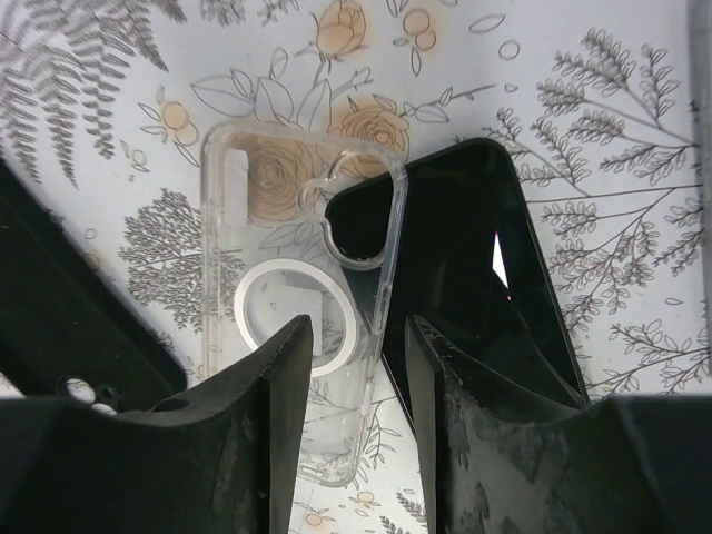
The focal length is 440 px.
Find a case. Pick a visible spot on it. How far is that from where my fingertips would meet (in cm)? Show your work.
Where the fingertips would meet: pixel (355, 328), depth ~ 14.9 cm
Case: pixel (275, 266), depth ~ 18.2 cm
Forward = object depth - fingertip depth = 18.2 - 14.9 = 3.3 cm
Right of the fingertips ~ -3.4 cm
Down from the fingertips ~ -2.2 cm
Total distance = sqrt(forward**2 + right**2 + down**2) = sqrt(3.3**2 + (-3.4)**2 + (-2.2)**2) = 5.2 cm
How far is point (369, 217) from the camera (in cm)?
16.2
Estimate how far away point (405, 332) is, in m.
0.17
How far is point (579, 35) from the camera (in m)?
0.14
